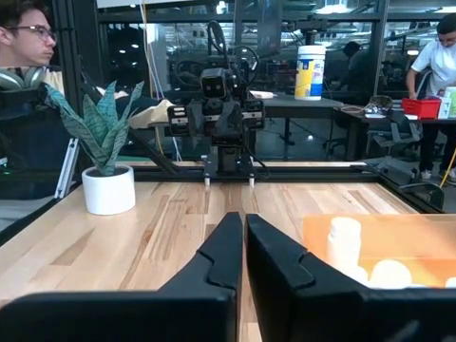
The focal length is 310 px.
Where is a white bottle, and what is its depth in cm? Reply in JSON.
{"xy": [341, 251], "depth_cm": 38.3}
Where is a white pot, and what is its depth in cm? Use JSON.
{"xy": [109, 191], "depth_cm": 57.3}
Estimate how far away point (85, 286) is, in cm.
38.8
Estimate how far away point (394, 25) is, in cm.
327.3
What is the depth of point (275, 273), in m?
0.067
